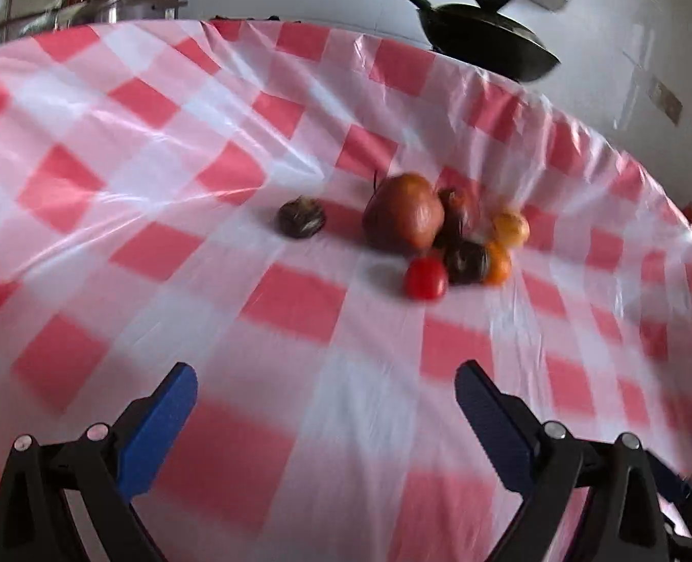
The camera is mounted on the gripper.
**Depth estimate for the small red fruit at (x=425, y=277), please. (in mm) Reply in plain English.**
Around 211 mm.

**depth of the large red-brown fruit at (x=404, y=213)
(in mm) Reply in plain English.**
Somewhere near 221 mm.

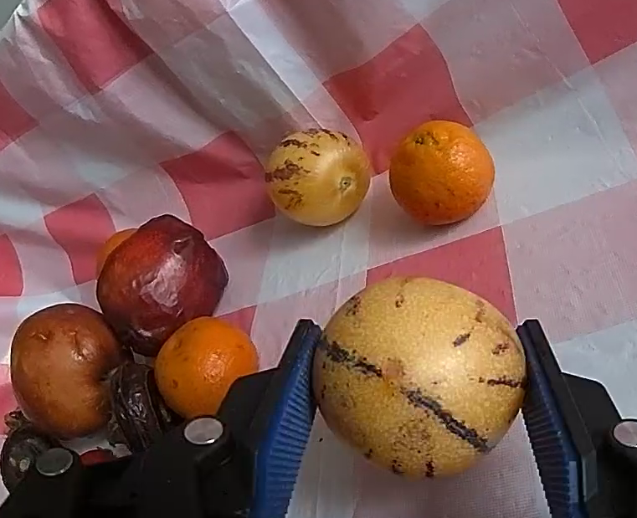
**Depth estimate for the streaked yellow melon at (x=420, y=376), please. (in mm) Reply in plain English.**
Around 92 mm.

**depth of the spot at pixel (x=337, y=377)
(in mm) Reply in plain English.**
Somewhere near 100 mm.

